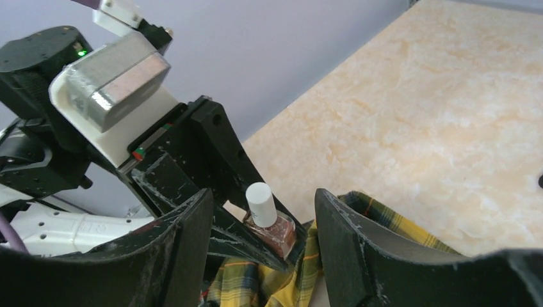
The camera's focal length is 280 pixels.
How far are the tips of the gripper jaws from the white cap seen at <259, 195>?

roughly 17 mm

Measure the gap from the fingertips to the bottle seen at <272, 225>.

roughly 47 mm

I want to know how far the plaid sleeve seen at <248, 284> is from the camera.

roughly 363 mm

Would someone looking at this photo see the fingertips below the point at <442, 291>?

no

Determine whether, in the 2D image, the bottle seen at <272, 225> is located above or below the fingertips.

below

